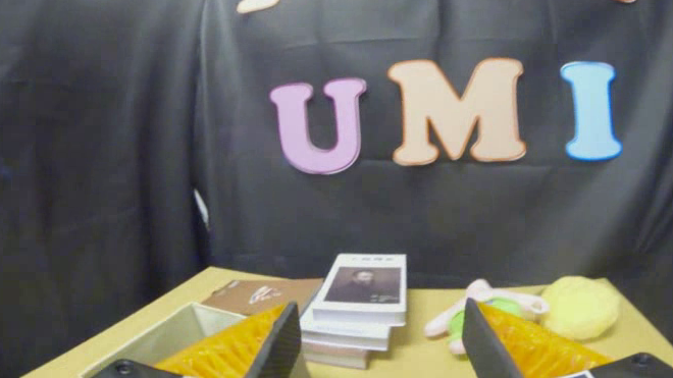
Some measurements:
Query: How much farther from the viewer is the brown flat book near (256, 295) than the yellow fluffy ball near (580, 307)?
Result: 259 mm
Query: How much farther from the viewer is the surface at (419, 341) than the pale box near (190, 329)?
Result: 101 mm
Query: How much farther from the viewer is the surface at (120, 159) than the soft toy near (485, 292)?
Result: 285 mm
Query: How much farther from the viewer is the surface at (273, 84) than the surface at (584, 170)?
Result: 298 mm
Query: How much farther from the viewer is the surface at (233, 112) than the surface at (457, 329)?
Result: 569 mm
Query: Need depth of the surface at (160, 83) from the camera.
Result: 942 mm
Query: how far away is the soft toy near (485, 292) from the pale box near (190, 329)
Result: 525 mm
